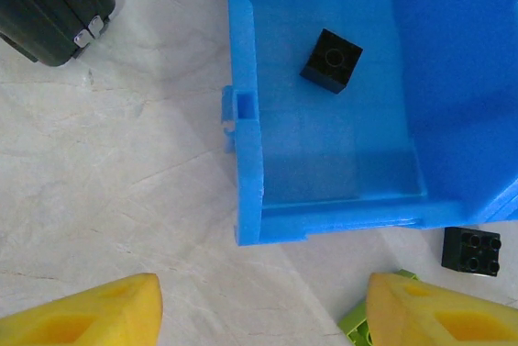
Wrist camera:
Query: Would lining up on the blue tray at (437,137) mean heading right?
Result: yes
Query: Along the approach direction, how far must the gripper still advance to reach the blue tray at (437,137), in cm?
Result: 15.5 cm
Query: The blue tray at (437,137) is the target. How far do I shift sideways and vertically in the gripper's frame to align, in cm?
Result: right: 11.9 cm / down: 2.2 cm
